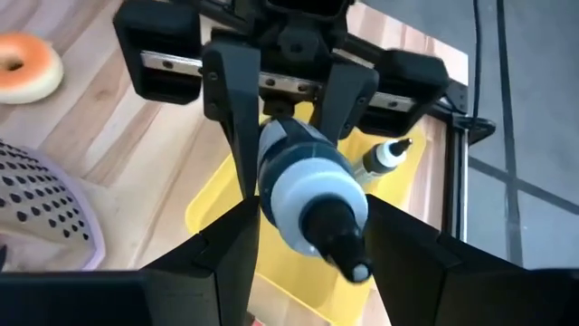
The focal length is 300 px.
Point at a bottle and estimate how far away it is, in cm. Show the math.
Position in the image: (384, 157)
Edge pixels: (375, 145), (389, 171)
Size in pixels = sqrt((389 - 375)^2 + (171 - 145)^2) = 30 px
Real size: about 3.3 cm
Depth = focal length * real size / size in pixels = 300 * 3.3 / 30 = 33.0 cm
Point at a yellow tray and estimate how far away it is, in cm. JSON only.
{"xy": [300, 274], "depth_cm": 33.3}
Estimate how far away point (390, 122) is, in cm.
21.4
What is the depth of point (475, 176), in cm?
161.3
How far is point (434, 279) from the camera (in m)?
0.06
